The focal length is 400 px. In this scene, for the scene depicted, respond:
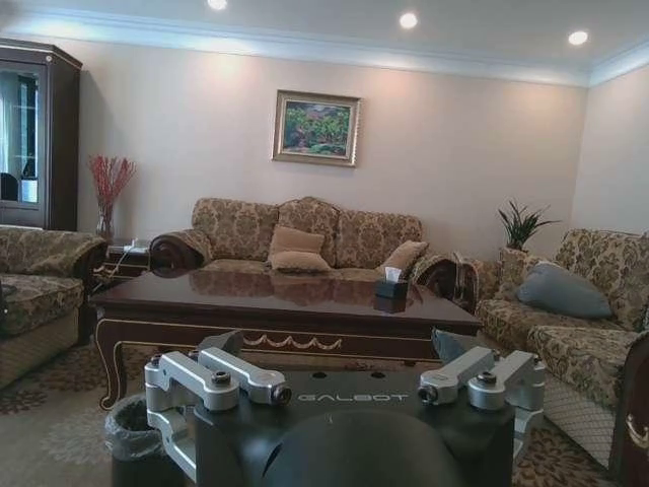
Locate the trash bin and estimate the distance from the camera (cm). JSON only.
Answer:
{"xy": [138, 439], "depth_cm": 113.5}

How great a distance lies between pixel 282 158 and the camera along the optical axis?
3.792m

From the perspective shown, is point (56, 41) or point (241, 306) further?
point (56, 41)

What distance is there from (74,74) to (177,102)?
91.5 cm

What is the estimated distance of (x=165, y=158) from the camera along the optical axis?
375.1 centimetres

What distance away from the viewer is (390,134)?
3.816 m

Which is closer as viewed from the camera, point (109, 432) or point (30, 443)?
point (109, 432)

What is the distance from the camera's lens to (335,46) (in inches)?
146.42

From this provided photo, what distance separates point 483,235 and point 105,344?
342.0cm

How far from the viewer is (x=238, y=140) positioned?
376.5 centimetres

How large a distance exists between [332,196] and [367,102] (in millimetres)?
949

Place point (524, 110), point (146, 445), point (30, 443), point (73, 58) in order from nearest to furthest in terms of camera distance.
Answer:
1. point (146, 445)
2. point (30, 443)
3. point (73, 58)
4. point (524, 110)

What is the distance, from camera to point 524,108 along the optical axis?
3.854 metres

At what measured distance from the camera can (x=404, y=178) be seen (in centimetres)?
385.9

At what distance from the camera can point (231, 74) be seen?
3.706 meters

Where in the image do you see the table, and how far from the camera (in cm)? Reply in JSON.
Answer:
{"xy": [203, 300], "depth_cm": 175.2}

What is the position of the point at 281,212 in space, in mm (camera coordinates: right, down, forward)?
(-342, -309, 3604)

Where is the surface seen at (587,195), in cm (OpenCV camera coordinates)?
(257.6, -49.4, 377.6)

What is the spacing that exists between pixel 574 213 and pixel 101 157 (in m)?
4.529
